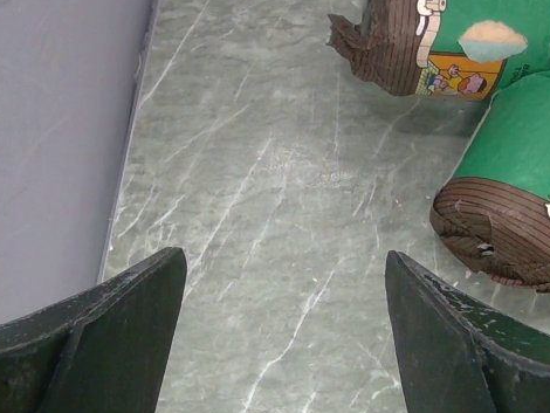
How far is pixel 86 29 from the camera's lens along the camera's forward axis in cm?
38.6

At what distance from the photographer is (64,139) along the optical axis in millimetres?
377

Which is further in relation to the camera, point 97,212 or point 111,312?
point 97,212

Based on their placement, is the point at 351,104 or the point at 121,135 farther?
the point at 121,135

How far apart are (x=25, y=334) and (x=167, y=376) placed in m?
0.33

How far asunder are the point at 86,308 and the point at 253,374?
30.4 cm

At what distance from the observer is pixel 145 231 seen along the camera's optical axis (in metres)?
0.42

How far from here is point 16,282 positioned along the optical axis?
0.34 metres

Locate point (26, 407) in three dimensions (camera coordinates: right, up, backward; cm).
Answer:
(-3.8, -3.1, -7.2)

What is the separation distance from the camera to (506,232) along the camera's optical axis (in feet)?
0.91

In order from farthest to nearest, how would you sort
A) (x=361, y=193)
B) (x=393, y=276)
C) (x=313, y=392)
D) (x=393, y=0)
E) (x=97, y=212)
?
(x=97, y=212) > (x=361, y=193) > (x=313, y=392) > (x=393, y=0) > (x=393, y=276)

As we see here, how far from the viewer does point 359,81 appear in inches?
16.45

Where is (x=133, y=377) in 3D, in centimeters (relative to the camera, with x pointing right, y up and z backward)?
(-3.4, -4.1, -11.2)

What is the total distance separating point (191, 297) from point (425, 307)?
1.027 ft

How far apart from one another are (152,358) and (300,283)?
0.881 feet

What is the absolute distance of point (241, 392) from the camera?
0.38 meters

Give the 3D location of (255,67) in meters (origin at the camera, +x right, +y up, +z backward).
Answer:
(-0.018, 0.132, -0.436)

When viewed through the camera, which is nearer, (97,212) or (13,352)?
(13,352)

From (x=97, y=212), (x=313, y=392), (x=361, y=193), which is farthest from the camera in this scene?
(x=97, y=212)

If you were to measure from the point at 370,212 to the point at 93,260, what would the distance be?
25.2 cm

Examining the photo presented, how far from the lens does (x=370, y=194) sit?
39.4 centimetres

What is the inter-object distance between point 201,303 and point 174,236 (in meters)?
0.06

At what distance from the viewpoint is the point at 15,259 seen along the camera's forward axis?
341 mm
